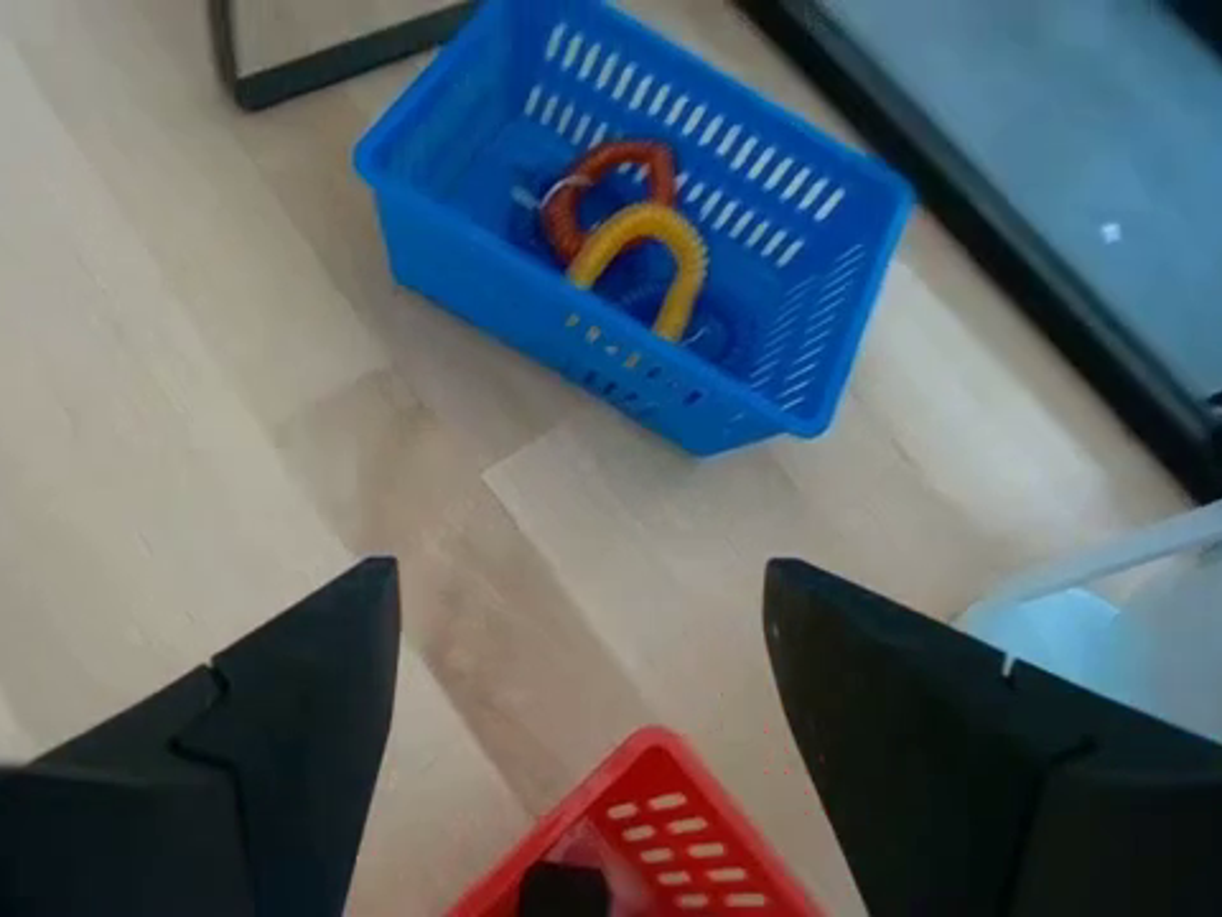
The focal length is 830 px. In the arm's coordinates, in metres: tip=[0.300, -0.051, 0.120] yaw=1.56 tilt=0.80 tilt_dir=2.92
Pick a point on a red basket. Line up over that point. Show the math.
Red basket: pixel (653, 829)
Where the gripper would land: (453, 715)
Error right in the picture ≈ 0.049 m
Error up in the picture ≈ -0.029 m
Picture right, in the arm's axes = (cos(yaw), sin(yaw)) = (cos(1.56), sin(1.56)) = (0.011, 1.000)
Picture up, in the arm's axes = (-sin(yaw), cos(yaw)) = (-1.000, 0.011)
Move = error right · picture right + error up · picture up = 0.049 · (0.011, 1.000) + (-0.029) · (-1.000, 0.011) = (0.030, 0.049) m
New position = tip + move = (0.300, -0.051) + (0.030, 0.049) = (0.330, -0.002) m
Distance to move = √(0.030² + 0.049²) = 0.057 m
Already lined up (within 0.02 m)? 0.057 ≥ 0.02, so no
